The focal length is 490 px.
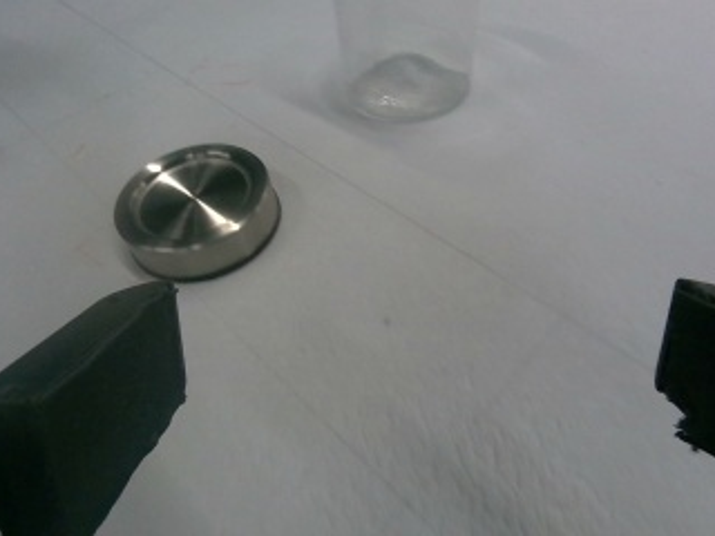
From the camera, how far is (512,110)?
272 mm

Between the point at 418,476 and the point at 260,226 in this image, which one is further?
the point at 260,226

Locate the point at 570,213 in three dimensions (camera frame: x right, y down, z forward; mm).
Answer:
(98, -25, 218)

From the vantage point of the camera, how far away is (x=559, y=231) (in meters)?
0.21

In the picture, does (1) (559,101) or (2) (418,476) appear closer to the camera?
(2) (418,476)

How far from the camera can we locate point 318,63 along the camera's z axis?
1.065 ft

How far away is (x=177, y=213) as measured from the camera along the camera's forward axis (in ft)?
0.73

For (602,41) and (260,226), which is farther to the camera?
(602,41)

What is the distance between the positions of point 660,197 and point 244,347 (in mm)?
197

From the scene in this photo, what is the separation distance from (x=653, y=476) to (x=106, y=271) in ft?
0.76

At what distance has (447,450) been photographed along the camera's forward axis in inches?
6.35

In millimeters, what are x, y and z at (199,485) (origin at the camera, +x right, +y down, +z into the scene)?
(-52, 73, 163)

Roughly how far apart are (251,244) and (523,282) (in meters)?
0.12

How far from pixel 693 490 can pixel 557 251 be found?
9.9 cm

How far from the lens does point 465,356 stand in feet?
0.60

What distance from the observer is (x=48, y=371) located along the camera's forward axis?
0.205 feet

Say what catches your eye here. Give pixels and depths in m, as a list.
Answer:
- lid (199, 208): 0.222 m

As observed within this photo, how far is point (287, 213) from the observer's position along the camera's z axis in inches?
9.39
